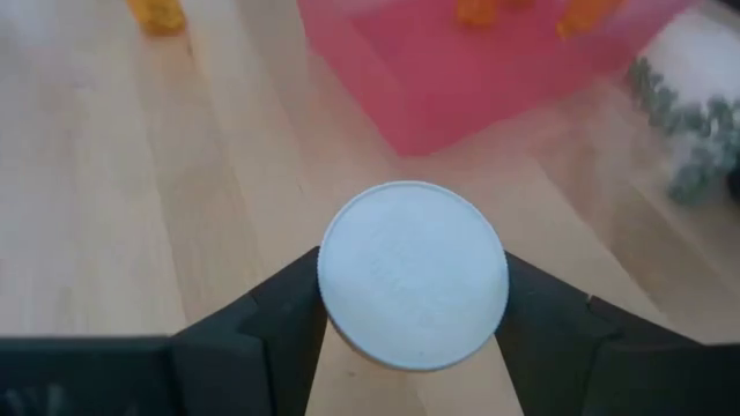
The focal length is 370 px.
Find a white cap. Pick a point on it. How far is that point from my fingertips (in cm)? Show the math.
Where the fingertips would meet: pixel (406, 269), depth ≈ 10.9 cm
White cap: pixel (414, 273), depth ≈ 8.9 cm
Ahead = object depth − fingertip depth = 8.9 − 10.9 = -2.0 cm
Right of the fingertips ≈ 0.0 cm
Down from the fingertips ≈ -0.3 cm
Straight-line distance = √(ahead² + right² + down²) = √((-2.0)² + 0.0² + (-0.3)²) = 2.0 cm
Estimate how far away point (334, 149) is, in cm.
26.2
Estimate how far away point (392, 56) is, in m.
0.320
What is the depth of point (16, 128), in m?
0.272
